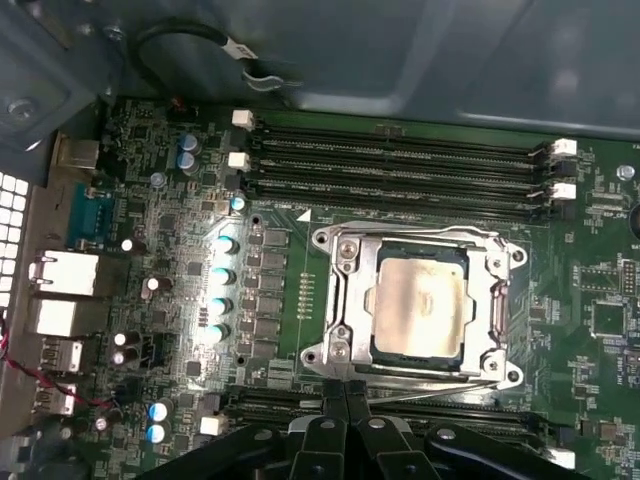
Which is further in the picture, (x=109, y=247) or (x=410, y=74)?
(x=109, y=247)

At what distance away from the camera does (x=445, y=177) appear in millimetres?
192

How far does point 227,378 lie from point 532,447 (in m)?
0.139

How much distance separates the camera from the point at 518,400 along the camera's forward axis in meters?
0.181

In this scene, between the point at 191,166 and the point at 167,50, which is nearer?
the point at 167,50

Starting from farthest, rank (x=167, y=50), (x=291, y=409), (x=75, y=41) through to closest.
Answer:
(x=291, y=409) → (x=167, y=50) → (x=75, y=41)

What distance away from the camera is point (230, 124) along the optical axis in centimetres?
19.6

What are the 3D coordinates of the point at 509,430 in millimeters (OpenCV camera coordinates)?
(87, 84, 177)

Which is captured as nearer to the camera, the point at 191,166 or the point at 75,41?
the point at 75,41

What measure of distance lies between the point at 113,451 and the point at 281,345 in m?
0.090

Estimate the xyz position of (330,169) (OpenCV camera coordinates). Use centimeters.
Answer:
(0.6, -3.6, 19.1)

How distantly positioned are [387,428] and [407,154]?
12.8cm

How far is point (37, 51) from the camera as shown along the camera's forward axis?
0.120 meters

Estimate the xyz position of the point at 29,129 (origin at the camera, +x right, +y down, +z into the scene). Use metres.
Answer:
(-0.100, -0.040, 0.136)

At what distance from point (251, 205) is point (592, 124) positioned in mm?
167

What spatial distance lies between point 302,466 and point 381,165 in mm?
139

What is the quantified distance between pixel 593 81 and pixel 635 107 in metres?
0.033

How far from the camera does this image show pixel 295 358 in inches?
7.20

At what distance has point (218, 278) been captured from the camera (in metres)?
0.179

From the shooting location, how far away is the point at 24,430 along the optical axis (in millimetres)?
159

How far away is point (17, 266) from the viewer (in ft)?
0.497

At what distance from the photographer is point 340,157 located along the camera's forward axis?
0.629ft

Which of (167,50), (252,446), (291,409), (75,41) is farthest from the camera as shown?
(291,409)
